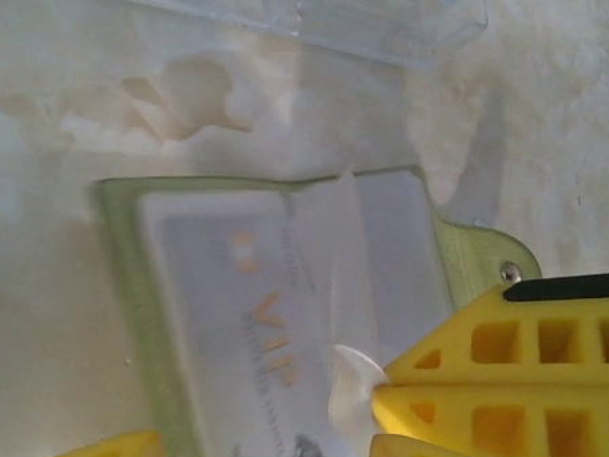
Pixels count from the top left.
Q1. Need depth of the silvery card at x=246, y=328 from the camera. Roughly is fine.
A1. 145 mm

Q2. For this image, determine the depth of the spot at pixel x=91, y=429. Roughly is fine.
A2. 130 mm

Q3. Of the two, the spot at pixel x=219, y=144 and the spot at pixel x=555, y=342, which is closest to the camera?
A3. the spot at pixel x=555, y=342

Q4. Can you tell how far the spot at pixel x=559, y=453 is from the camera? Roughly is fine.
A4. 102 mm

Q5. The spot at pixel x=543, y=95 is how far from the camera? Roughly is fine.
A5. 335 mm

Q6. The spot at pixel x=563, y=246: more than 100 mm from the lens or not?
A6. yes

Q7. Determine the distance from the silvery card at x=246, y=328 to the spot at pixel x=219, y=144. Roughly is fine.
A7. 63 mm

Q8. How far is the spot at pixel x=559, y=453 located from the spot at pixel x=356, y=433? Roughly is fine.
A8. 45 mm

